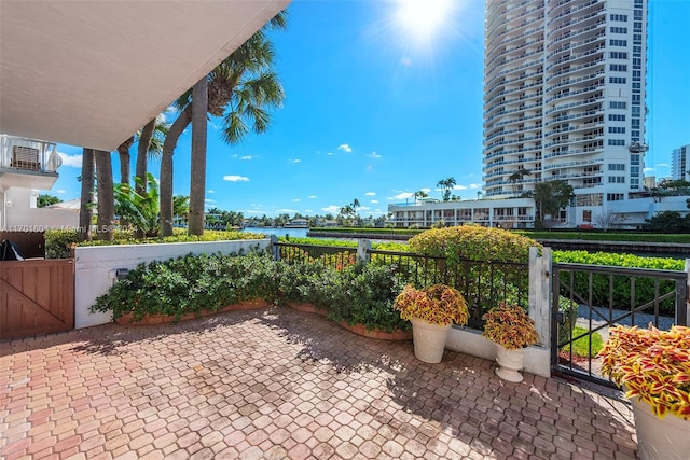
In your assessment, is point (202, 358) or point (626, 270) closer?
point (626, 270)

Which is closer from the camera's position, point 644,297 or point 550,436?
point 550,436

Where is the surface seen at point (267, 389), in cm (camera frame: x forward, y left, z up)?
(310, 88, -181)

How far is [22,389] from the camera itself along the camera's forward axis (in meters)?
3.03

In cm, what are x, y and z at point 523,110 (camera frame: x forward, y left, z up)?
(5722, -3745, 2512)

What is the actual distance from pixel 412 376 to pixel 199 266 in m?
4.59

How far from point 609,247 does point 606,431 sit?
27650 mm

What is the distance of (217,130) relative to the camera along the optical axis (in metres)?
10.6

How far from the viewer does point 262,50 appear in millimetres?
9172

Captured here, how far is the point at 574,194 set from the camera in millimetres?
46562

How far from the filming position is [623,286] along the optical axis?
714cm

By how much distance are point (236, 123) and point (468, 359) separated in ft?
35.6

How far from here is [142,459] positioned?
2154mm

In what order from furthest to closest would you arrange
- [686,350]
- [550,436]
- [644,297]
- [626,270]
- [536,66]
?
[536,66] > [644,297] > [626,270] > [550,436] > [686,350]

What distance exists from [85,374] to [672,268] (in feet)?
34.6

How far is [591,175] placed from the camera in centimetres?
4694

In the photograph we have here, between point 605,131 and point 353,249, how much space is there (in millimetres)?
61695

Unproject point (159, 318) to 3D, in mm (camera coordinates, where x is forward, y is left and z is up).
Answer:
(4969, 3390, -1611)

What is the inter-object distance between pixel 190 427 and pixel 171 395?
2.07ft

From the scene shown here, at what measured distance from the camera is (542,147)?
5400cm

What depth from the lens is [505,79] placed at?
6050 cm

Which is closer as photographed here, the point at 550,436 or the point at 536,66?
the point at 550,436

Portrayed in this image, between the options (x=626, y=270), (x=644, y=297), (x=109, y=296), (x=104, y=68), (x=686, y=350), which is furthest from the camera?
(x=644, y=297)
